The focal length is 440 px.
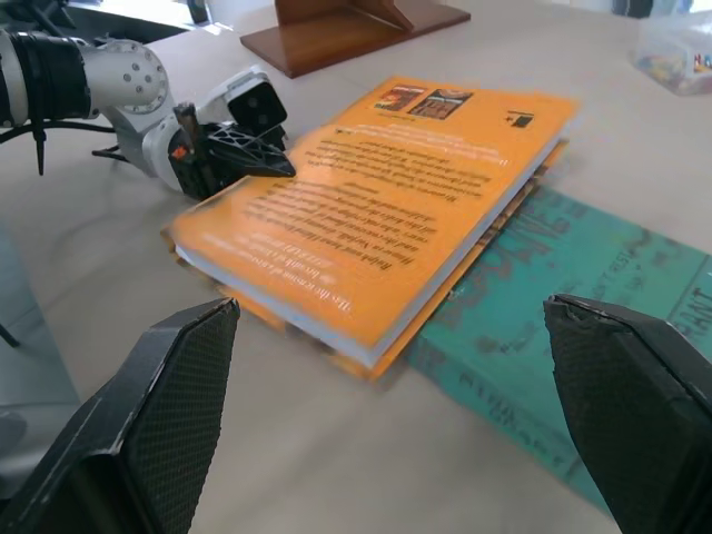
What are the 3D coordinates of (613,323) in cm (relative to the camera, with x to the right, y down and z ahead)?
(4.6, 1.0, 7.6)

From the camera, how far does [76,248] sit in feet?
1.134

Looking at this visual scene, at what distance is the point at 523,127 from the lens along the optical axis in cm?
29.9

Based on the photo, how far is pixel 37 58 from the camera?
293 mm

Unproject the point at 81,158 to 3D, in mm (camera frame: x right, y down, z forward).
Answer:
(-282, -113, 440)

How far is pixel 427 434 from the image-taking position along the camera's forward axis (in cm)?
22.0

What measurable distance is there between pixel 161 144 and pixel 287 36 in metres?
0.375

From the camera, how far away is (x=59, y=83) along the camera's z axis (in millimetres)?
305

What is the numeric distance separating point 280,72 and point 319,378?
1.440ft

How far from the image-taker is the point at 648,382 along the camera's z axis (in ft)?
0.211

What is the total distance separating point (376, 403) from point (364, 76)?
419mm

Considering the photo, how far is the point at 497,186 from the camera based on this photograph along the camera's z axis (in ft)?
0.853

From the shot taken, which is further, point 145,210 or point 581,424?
point 145,210

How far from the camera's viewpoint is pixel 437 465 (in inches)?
8.18

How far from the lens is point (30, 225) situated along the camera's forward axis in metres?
0.370

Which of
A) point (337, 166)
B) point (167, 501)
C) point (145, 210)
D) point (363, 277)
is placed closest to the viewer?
point (167, 501)

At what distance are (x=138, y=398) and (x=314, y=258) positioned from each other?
7.06 inches

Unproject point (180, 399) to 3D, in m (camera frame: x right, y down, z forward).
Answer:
(-0.028, 0.021, 0.069)

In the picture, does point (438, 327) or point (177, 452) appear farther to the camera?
point (438, 327)

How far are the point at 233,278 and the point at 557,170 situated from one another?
279 mm

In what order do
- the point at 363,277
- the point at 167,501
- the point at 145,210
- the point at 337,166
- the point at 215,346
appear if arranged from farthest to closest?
the point at 145,210, the point at 337,166, the point at 363,277, the point at 215,346, the point at 167,501

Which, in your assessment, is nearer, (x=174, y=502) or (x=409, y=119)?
(x=174, y=502)
